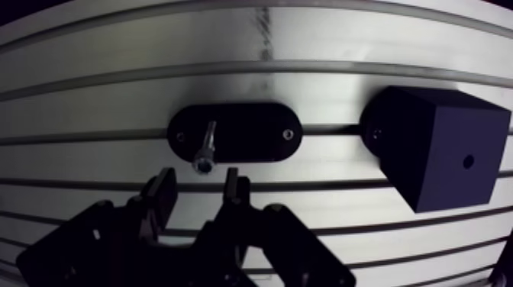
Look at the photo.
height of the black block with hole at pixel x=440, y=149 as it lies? I'd say 7.1 cm.
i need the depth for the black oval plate The black oval plate sits about 21.5 cm away.
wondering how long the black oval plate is Somewhere around 10.4 cm.
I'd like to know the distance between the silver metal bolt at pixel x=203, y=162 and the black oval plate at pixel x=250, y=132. I'd say 4.8 cm.
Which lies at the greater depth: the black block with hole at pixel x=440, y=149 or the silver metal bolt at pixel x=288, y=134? The silver metal bolt, by depth.
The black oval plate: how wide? Around 4.4 cm, I'd say.
